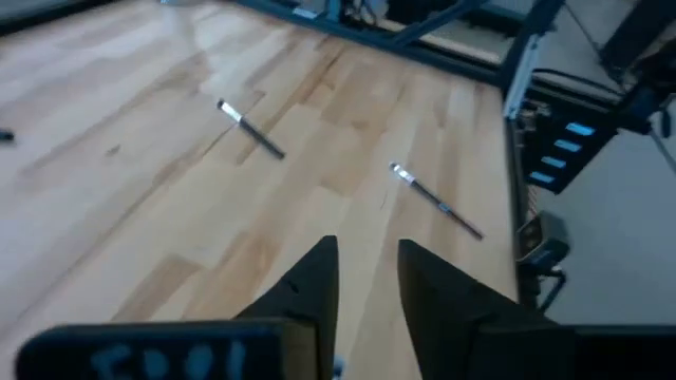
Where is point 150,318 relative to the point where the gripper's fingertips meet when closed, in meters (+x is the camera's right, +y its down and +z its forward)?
(-0.154, 0.076, 0.147)

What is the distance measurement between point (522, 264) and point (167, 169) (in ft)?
1.262

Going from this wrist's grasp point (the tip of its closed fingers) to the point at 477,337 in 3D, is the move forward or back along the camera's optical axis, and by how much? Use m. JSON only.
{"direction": "back", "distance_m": 0.052}

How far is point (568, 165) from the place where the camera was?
711mm

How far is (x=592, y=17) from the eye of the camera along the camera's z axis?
13.447 ft

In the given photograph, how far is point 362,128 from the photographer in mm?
484

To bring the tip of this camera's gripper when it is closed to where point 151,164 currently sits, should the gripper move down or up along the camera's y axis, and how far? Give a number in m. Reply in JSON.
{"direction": "up", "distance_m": 0.050}

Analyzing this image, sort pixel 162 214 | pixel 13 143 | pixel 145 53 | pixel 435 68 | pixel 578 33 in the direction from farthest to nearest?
pixel 578 33
pixel 435 68
pixel 145 53
pixel 13 143
pixel 162 214

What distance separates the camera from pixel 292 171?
39.6 centimetres

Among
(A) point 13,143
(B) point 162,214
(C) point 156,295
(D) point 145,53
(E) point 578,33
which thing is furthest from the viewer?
(E) point 578,33

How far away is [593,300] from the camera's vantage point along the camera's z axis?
56.55 inches

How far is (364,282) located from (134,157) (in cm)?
27.6

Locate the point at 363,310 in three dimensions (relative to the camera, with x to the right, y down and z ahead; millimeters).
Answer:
(20, 101, 293)

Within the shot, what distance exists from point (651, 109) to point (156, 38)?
2.856ft

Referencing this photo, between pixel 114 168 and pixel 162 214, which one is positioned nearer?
pixel 162 214

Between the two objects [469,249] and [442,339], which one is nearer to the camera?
[442,339]

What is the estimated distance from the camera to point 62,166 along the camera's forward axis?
1.112ft

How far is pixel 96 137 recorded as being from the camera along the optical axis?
0.374 m

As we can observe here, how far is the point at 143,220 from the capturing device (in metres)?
0.313

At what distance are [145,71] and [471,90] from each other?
1.792ft

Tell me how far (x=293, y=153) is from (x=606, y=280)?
1.741 metres

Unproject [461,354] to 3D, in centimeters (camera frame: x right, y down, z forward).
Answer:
(2.3, 3.0, 6.4)

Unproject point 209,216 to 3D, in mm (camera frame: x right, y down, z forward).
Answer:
(-127, 23, 330)

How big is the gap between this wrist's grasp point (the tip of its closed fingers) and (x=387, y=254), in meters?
0.236

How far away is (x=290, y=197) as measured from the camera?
36.8 centimetres

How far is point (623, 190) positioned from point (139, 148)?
2562 mm

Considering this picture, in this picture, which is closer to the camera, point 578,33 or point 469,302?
point 469,302
